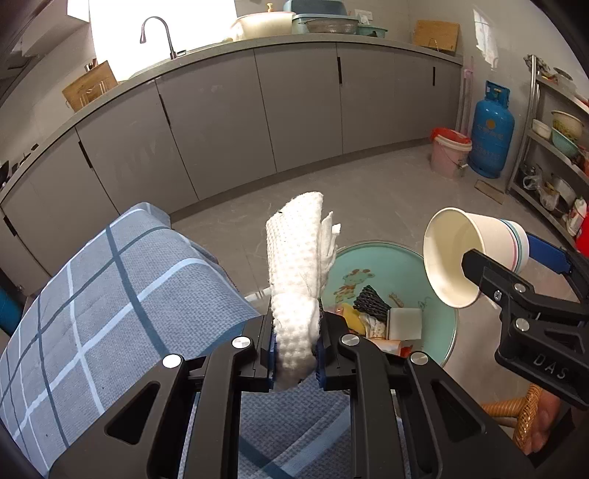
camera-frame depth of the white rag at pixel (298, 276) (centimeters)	9.6
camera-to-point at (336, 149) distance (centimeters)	118.5
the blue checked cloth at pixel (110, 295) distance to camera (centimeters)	20.0
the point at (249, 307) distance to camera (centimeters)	20.3
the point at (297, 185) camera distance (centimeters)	118.4
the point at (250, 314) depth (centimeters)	18.9
